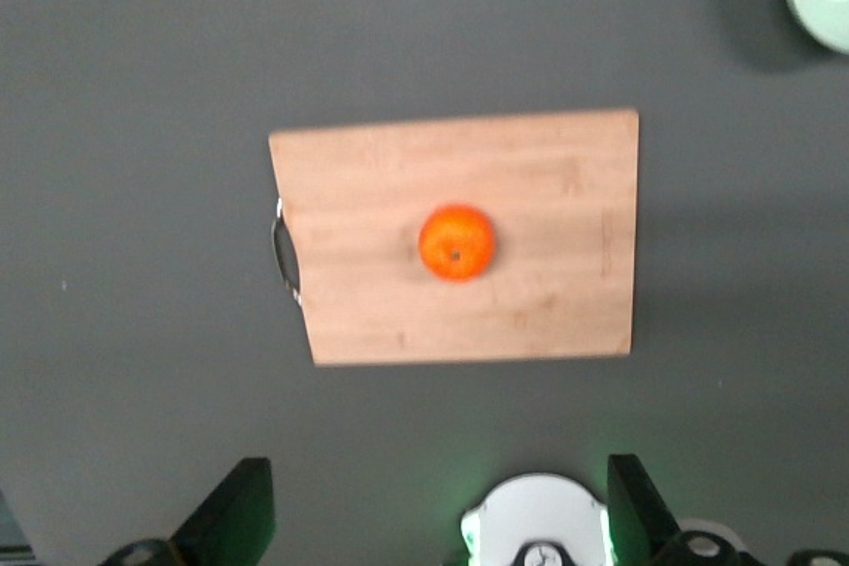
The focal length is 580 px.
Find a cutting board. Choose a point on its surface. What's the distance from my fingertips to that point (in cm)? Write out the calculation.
Where the fingertips would meet: at (442, 493), depth ≈ 16.4 cm
Cutting board: at (551, 177), depth ≈ 51.8 cm
Forward = object depth − fingertip depth = 51.8 − 16.4 = 35.4 cm
Right of the fingertips ≈ 7.6 cm
Down from the fingertips ≈ -15.1 cm
Straight-line distance = √(forward² + right² + down²) = √(35.4² + 7.6² + (-15.1)²) = 39.2 cm
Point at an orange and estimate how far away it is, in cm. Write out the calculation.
Location: (455, 239)
Edge pixels: (418, 242), (494, 242)
Span in the image = 494 − 418 = 76 px
True span ≈ 6.6 cm
Distance from the camera = focal length × true span / span in the image = 580 × 6.6 / 76 = 50.4 cm
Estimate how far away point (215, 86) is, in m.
0.514
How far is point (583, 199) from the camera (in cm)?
52.5
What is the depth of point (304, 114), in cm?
52.0
